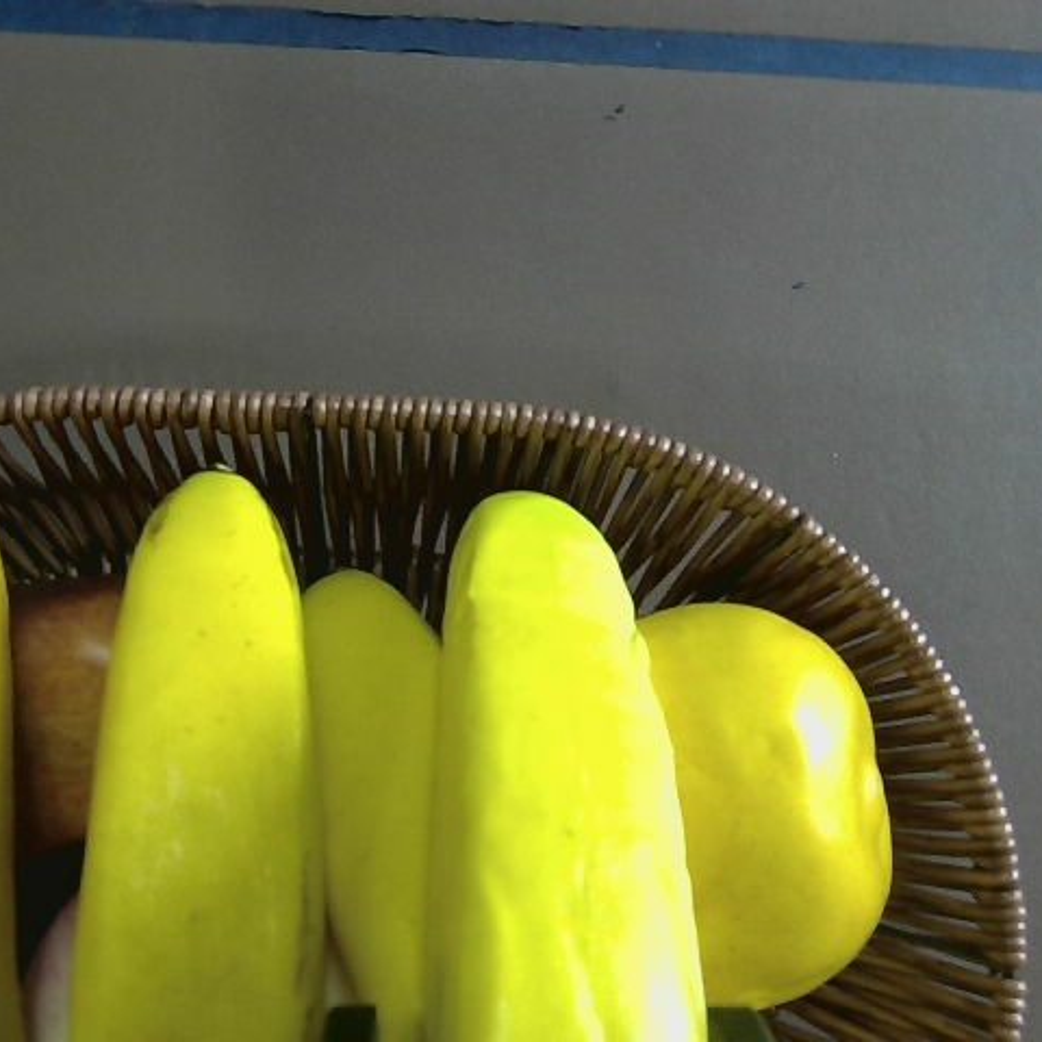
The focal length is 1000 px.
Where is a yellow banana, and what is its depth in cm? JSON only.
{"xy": [200, 906], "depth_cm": 15.6}
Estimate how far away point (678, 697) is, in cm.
18.5
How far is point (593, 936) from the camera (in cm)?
12.7
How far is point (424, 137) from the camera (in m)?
0.262
